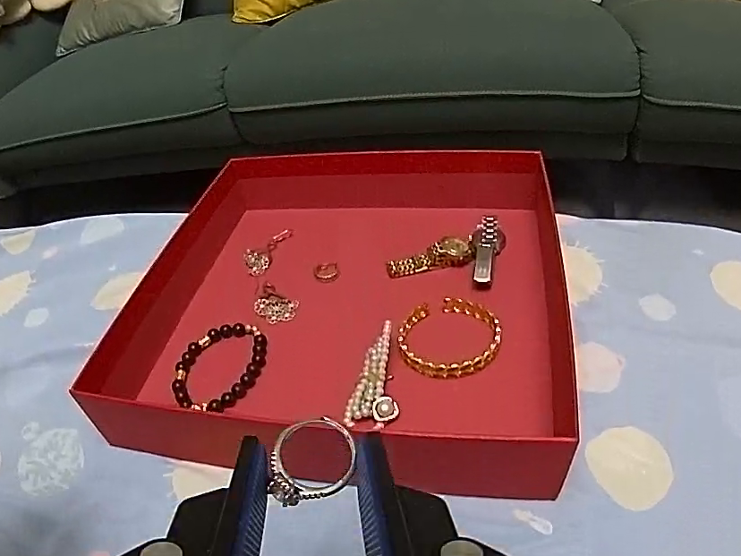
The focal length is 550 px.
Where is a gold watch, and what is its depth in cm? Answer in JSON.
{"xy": [450, 253], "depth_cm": 34.8}
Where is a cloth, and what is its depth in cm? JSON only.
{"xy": [738, 358], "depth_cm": 24.5}
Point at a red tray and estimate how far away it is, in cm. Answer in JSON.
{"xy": [499, 406], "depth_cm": 26.6}
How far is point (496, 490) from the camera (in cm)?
22.3
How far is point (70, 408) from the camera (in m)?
0.326
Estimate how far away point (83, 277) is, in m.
0.436
